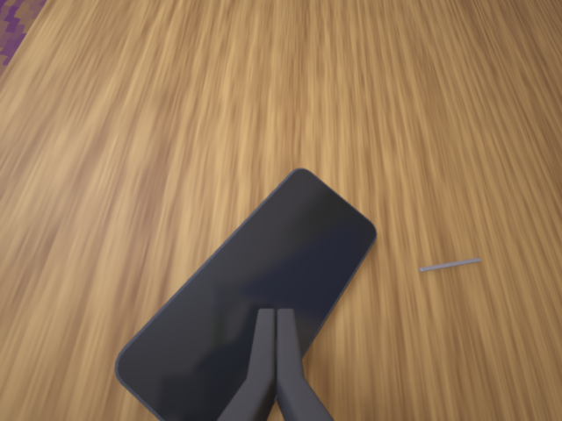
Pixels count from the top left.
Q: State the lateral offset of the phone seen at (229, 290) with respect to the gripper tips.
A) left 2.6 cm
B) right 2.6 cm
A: A
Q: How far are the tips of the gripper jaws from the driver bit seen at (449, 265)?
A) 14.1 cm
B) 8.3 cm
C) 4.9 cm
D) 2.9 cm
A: A
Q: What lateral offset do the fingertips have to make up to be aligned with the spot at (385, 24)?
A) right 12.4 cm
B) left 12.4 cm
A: A
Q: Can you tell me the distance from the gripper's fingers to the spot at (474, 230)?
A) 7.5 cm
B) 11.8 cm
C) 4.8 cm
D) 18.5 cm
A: D
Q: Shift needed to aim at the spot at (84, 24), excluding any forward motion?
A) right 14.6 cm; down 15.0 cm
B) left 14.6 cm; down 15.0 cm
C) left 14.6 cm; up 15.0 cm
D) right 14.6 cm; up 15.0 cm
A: C
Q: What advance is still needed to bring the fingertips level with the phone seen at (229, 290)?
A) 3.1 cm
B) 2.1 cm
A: B
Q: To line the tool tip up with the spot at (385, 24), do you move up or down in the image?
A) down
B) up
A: B
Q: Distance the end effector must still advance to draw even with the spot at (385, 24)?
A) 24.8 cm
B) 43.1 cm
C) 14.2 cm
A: A
